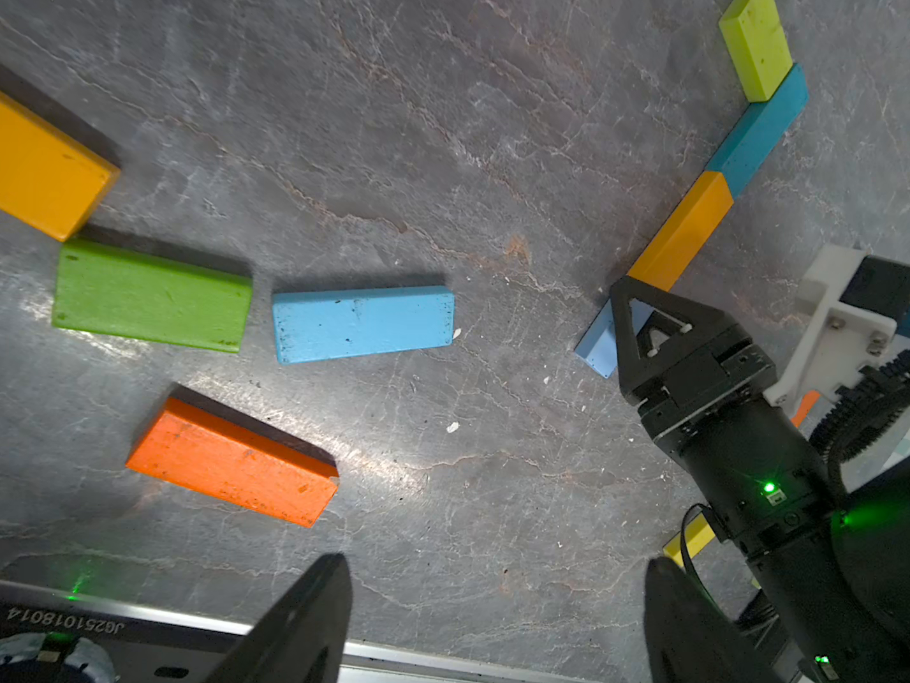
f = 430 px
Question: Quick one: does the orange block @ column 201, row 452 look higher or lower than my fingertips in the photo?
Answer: In the photo, the orange block @ column 201, row 452 appears higher than the fingertips.

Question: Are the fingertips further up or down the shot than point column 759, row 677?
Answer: The fingertips are further up in the shot.

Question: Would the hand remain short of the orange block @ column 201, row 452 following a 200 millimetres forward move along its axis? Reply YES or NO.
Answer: NO

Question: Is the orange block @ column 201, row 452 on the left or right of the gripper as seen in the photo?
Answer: Left, no doubt.

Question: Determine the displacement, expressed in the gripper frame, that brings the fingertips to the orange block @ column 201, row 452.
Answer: Shift 133 millimetres to the left, 43 millimetres down and 90 millimetres forward.

